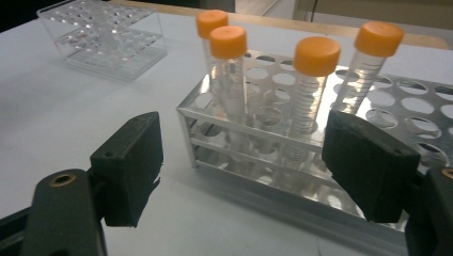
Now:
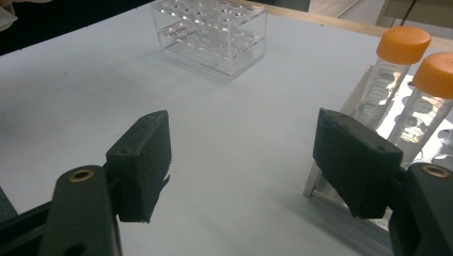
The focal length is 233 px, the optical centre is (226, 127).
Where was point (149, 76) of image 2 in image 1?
[49, 86]
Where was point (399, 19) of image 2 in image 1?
[309, 12]
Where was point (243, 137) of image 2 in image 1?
hidden
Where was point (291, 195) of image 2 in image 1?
[181, 170]
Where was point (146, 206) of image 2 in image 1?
on the gripper
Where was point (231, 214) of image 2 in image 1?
hidden
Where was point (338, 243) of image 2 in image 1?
[218, 200]
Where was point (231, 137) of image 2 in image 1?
hidden
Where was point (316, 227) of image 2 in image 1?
[201, 191]
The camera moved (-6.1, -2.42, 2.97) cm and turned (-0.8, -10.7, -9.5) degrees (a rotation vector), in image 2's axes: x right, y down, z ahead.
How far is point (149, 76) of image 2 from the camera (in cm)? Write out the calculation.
Match in image 1: (49, 86)
Lens distortion: small
Corrected for the turn = (49, 86) rotated by (0.8, 10.7, 9.5) degrees = (117, 65)
Shift in x = 117 - 149 = -32 px
Pixels from centre = 117 - 226 = -109 px
Depth = (focal length * move right - pixels from centre * move ahead) / shift = (233 * (-6.1) - (-109) * 2.97) / (-32) = (-1421.3 - (-323.73)) / (-32) = -1097.57 / (-32) = 34.3 cm
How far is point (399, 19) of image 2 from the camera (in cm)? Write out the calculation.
Match in image 1: (309, 12)
Lens distortion: small
Corrected for the turn = (309, 12) rotated by (0.8, 10.7, 9.5) degrees = (384, 17)
Shift in x = 384 - 399 = -15 px
Pixels from centre = 384 - 226 = 158 px
Depth = (focal length * move right - pixels from centre * move ahead) / shift = (233 * (-6.1) - 158 * 2.97) / (-15) = (-1421.3 - 469.26) / (-15) = -1890.56 / (-15) = 126.0 cm
